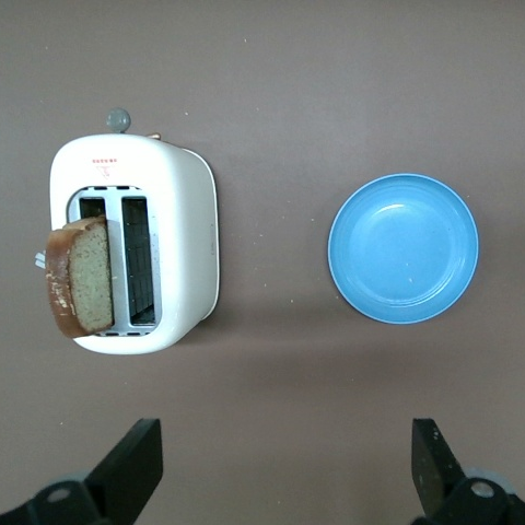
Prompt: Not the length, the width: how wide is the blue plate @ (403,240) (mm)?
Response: It's about 197 mm across.

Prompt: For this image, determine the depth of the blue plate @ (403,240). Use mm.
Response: Estimated at 571 mm.

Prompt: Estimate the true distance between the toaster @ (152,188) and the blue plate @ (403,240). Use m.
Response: Roughly 0.322 m.

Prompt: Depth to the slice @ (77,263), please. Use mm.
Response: Somewhere near 366 mm.

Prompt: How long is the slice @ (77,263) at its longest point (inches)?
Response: around 4.1 in

